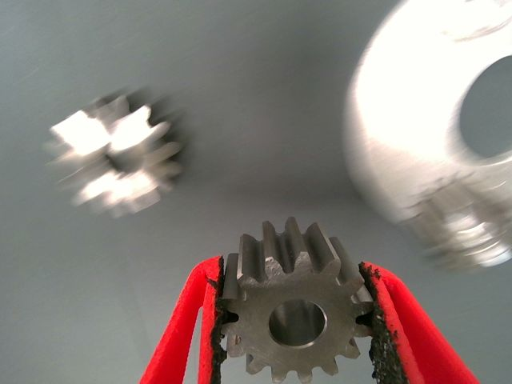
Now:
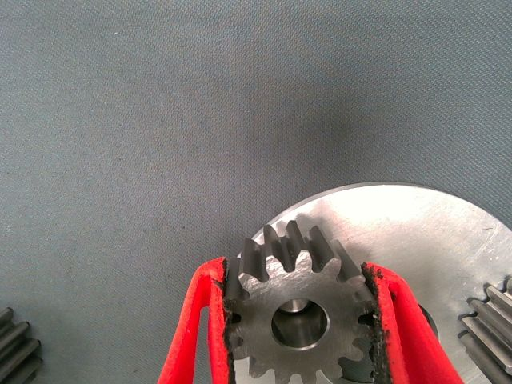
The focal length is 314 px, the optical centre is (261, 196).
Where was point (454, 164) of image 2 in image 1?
out of view
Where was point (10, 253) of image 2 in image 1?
[148, 28]
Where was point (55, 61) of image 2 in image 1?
out of view
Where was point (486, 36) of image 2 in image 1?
out of view
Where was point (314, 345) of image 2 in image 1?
moved
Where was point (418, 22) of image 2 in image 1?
out of view
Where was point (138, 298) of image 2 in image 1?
[276, 73]
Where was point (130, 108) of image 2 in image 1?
out of view
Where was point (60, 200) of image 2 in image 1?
out of view
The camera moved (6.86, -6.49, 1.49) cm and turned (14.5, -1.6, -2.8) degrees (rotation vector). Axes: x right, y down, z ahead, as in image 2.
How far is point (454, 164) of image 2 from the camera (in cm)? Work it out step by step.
In image 1: out of view, so can't triangulate
Depth ≈ 12.4 cm
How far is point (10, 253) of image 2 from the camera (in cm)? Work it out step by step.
In image 1: (148, 28)
Lens distortion: small
Without the rotation = (148, 28) rotated by (-14.5, 1.6, 2.8) degrees = (174, 116)
Shift in x = 174 − 10 = 164 px
Pixels from centre = 174 − 261 = -87 px
Depth = (focal length × move right − pixels from centre × move ahead) ÷ shift = (314 × 6.86 − (-87) × 1.49) ÷ 164 = (2154.04 − (-129.63)) ÷ 164 = 2283.67 ÷ 164 = 13.9 cm
